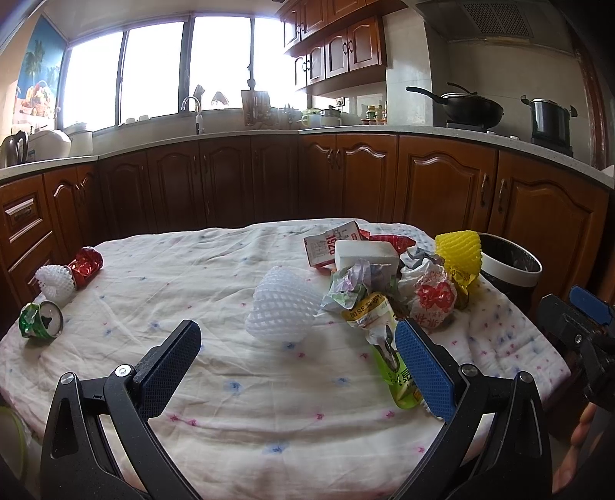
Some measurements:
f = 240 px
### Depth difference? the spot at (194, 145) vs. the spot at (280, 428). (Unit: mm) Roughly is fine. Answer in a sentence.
The spot at (194, 145) sits deeper in the scene than the spot at (280, 428), by 1174 mm.

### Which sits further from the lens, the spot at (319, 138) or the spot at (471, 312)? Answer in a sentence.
Between the spot at (471, 312) and the spot at (319, 138), the greater distance from the camera belongs to the spot at (319, 138).

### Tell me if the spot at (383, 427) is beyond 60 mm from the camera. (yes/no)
yes

